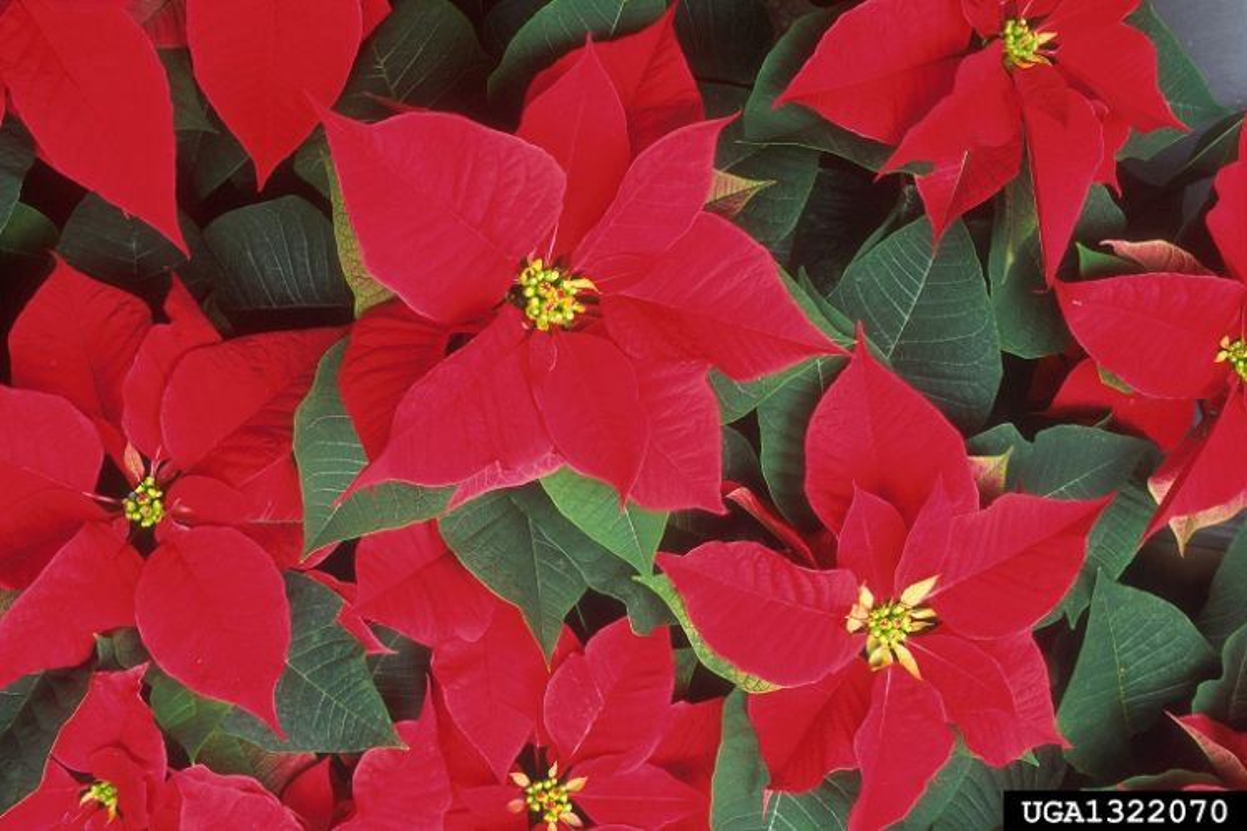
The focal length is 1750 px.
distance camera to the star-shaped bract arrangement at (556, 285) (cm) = 85
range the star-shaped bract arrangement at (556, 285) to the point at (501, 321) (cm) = 4
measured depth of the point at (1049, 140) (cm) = 89
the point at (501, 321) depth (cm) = 82
